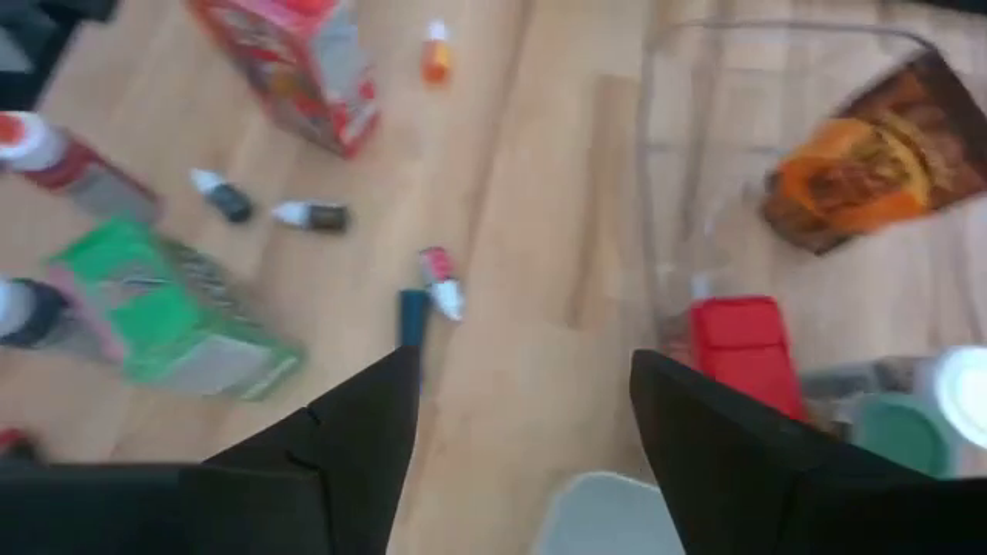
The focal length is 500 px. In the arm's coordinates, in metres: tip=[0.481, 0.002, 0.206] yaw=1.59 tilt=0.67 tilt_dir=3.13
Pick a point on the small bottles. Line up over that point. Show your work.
Small bottles: at (437, 285)
Going straight down, the gripper lands at: (498, 412)
Offset right in the image ≈ -0.039 m
Offset up in the image ≈ 0.077 m
Image right, in the arm's axes = (cos(yaw), sin(yaw)) = (cos(1.59), sin(1.59)) = (-0.019, 1.000)
Image up, in the arm's axes = (-sin(yaw), cos(yaw)) = (-1.000, -0.019)
Move = offset right · image right + offset up · image up = -0.039 · (-0.019, 1.000) + 0.077 · (-1.000, -0.019) = (-0.076, -0.040) m
Target = tip + move = (0.481, 0.002) + (-0.076, -0.040) = (0.405, -0.038) m
Length of the move = √((-0.076)² + (-0.040)²) = 0.086 m
Lined up already (within 0.02 m)? 0.086 ≥ 0.02, so no
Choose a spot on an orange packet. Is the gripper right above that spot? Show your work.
Orange packet: at (856, 162)
Going straight down, the gripper lands at: (498, 412)
Offset right in the image ≈ 0.206 m
Offset up in the image ≈ 0.135 m
Image right, in the arm's axes = (cos(yaw), sin(yaw)) = (cos(1.59), sin(1.59)) = (-0.019, 1.000)
Image up, in the arm's axes = (-sin(yaw), cos(yaw)) = (-1.000, -0.019)
Move = offset right · image right + offset up · image up = 0.206 · (-0.019, 1.000) + 0.135 · (-1.000, -0.019) = (-0.139, 0.203) m
Target = tip + move = (0.481, 0.002) + (-0.139, 0.203) = (0.342, 0.205) m
Length of the move = √((-0.139)² + 0.203²) = 0.246 m
Lined up (within 0.02 m)? 0.246 ≥ 0.02, so no
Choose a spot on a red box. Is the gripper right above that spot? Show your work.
Red box: at (747, 347)
Going straight down, the gripper lands at: (498, 412)
Offset right in the image ≈ 0.119 m
Offset up in the image ≈ 0.027 m
Image right, in the arm's axes = (cos(yaw), sin(yaw)) = (cos(1.59), sin(1.59)) = (-0.019, 1.000)
Image up, in the arm's axes = (-sin(yaw), cos(yaw)) = (-1.000, -0.019)
Move = offset right · image right + offset up · image up = 0.119 · (-0.019, 1.000) + 0.027 · (-1.000, -0.019) = (-0.029, 0.118) m
Target = tip + move = (0.481, 0.002) + (-0.029, 0.118) = (0.452, 0.120) m
Length of the move = √((-0.029)² + 0.118²) = 0.122 m
Lined up (within 0.02 m)? 0.122 ≥ 0.02, so no
